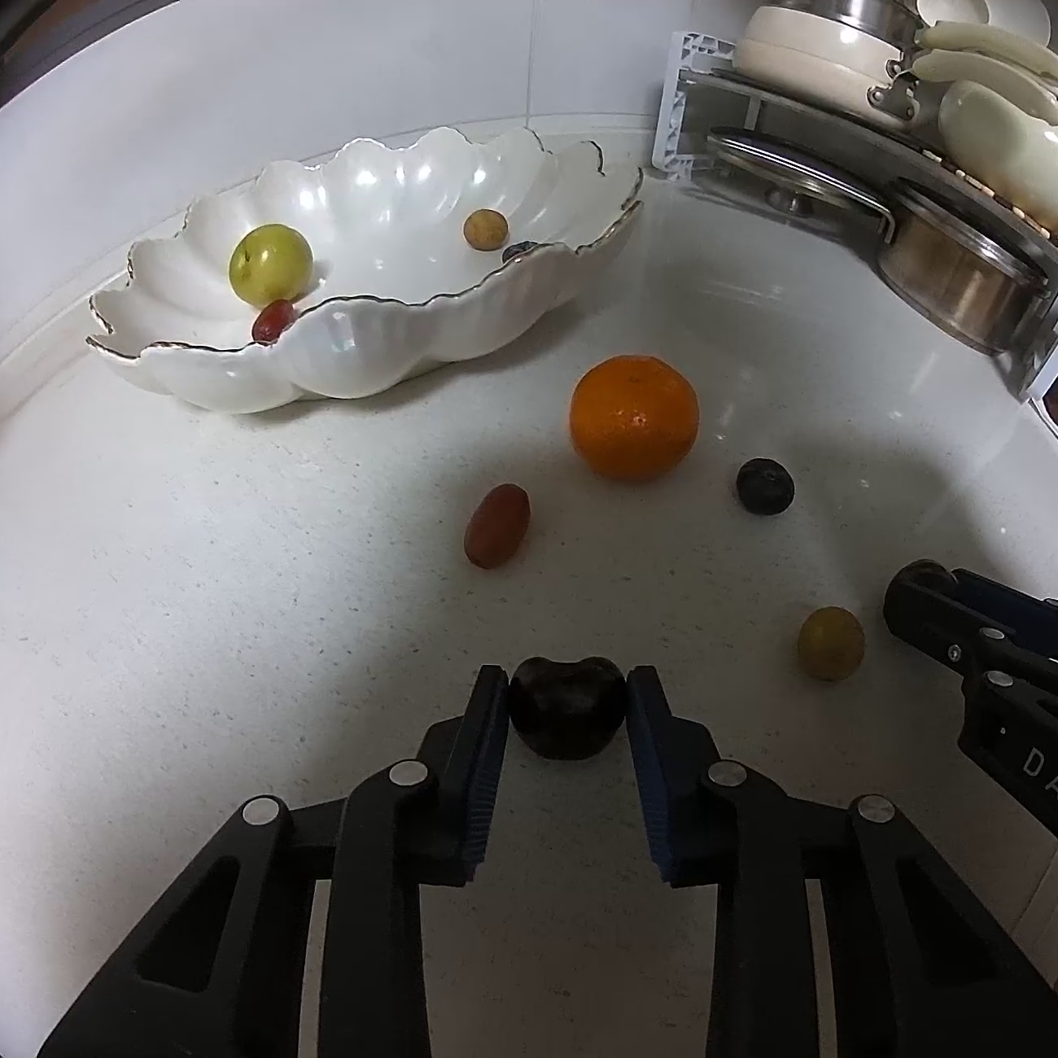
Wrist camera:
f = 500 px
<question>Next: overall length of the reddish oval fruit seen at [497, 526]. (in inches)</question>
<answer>My estimate is 1.1 in.</answer>
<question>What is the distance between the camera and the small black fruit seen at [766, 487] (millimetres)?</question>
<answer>Roughly 167 mm.</answer>
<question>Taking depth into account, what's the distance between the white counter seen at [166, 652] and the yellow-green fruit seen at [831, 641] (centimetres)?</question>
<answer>They're about 21.7 cm apart.</answer>
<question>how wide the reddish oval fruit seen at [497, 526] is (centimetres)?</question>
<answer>Looks like 1.7 cm.</answer>
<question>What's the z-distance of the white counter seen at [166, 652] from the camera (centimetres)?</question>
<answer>I'd say 13.0 cm.</answer>
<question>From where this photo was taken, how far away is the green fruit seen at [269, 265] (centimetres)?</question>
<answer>Estimated at 19.2 cm.</answer>
